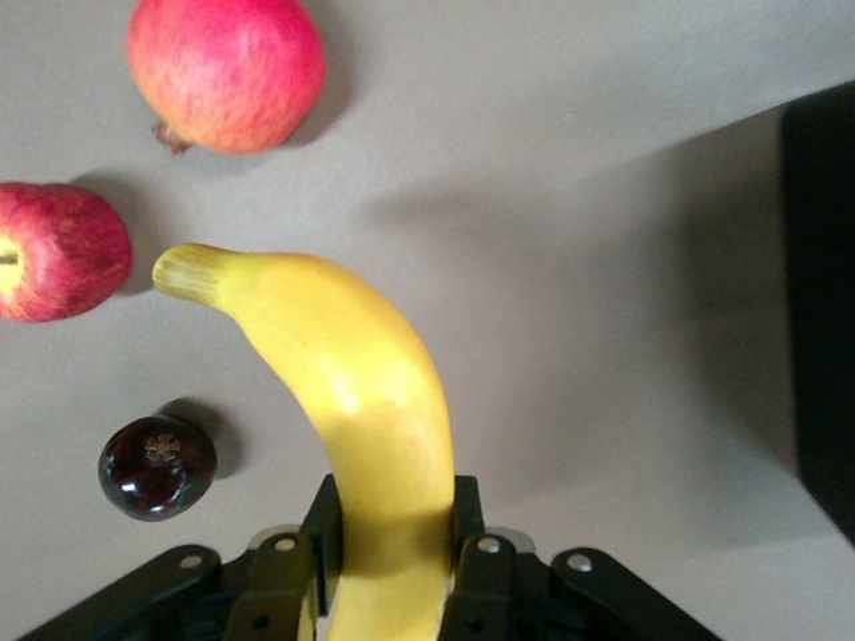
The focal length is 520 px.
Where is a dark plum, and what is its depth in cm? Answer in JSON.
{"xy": [159, 466], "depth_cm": 28.5}
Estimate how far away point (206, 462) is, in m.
0.305
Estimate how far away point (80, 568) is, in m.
0.377
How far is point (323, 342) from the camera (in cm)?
13.0
